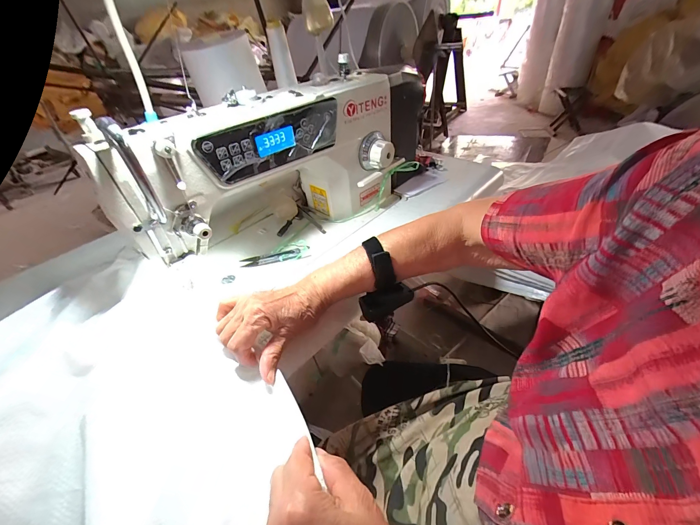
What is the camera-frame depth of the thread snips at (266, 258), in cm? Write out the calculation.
Opposite edges: (241, 264), (301, 252)
True span parallel to the image plane ≈ 9.8 cm
Span in pixels = √((301 − 241)² + (264 − 252)²) = 61 px
Focal length ≈ 300 px
Depth = focal length × true span ÷ span in pixels = 300 × 9.8 ÷ 61 = 48.2 cm
